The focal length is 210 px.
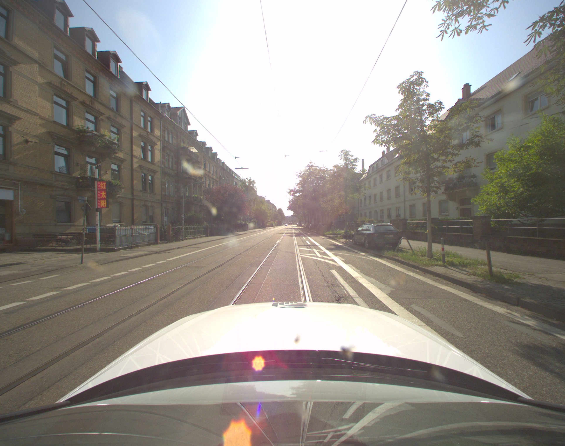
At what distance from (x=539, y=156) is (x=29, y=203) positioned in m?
27.9

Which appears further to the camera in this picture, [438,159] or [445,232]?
[445,232]

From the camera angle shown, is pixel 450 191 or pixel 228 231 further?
pixel 228 231

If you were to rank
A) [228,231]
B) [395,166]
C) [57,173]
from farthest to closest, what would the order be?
1. [228,231]
2. [57,173]
3. [395,166]

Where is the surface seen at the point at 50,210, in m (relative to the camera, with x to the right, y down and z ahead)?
(-16.46, -0.80, 14.77)

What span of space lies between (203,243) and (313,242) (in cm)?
981

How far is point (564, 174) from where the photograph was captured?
28.6ft

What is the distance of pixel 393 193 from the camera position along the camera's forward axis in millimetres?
31573

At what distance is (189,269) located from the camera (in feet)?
24.1

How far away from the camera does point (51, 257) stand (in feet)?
34.9

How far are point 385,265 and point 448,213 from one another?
18352mm

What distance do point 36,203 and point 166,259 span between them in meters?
11.9

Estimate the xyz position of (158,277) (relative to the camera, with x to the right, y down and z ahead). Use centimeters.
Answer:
(-385, 165, 635)

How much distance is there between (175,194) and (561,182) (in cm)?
3514

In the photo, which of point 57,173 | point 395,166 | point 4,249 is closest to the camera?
point 395,166

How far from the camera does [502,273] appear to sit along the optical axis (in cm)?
533

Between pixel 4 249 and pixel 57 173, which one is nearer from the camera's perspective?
pixel 4 249

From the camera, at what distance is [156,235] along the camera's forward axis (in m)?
16.8

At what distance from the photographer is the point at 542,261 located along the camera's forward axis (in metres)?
7.01

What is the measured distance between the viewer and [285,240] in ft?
66.3

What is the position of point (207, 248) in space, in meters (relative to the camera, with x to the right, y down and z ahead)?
(-5.43, 1.79, 14.57)

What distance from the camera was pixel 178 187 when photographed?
31.3m

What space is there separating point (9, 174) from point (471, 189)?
104ft
